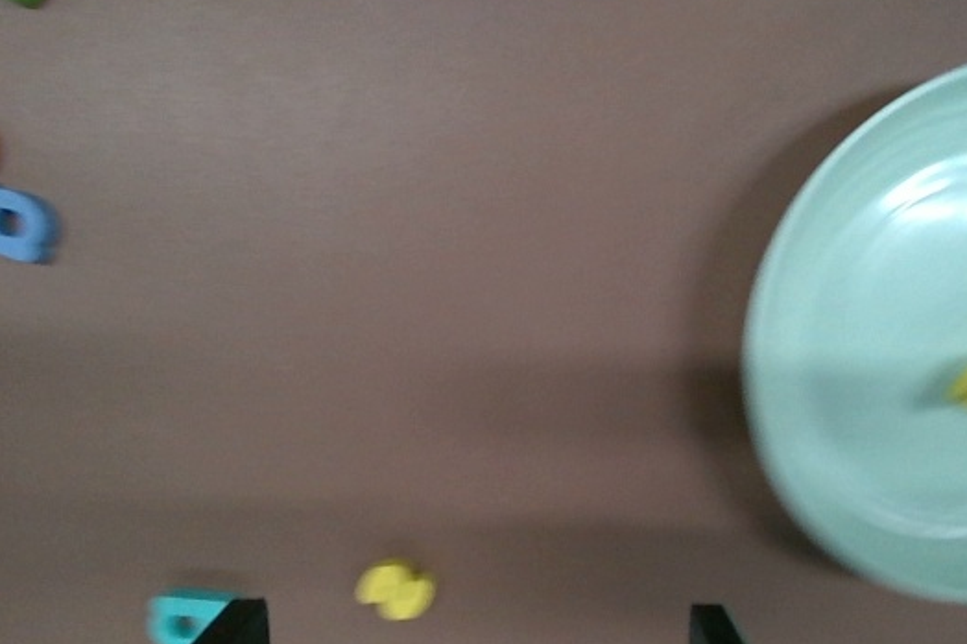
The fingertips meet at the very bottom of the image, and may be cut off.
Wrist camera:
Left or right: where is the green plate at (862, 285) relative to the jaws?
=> Horizontally, the green plate at (862, 285) is offset from the gripper to the right.
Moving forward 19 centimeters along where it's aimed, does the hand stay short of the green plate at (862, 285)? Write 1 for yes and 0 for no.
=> 0
